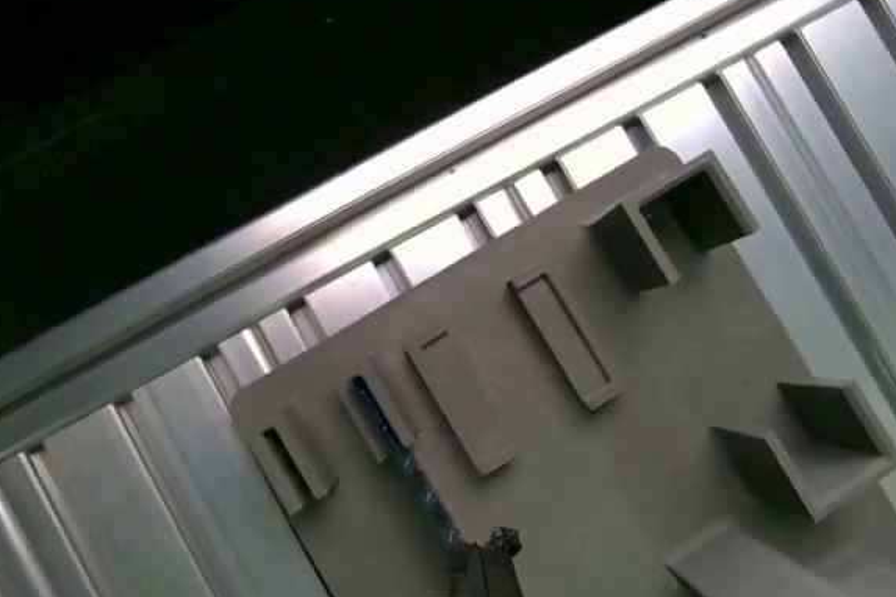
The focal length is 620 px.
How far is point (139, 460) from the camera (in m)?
0.246
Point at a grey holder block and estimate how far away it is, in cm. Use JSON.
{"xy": [806, 466], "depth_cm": 22.9}
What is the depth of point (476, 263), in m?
0.248
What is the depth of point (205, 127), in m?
1.070
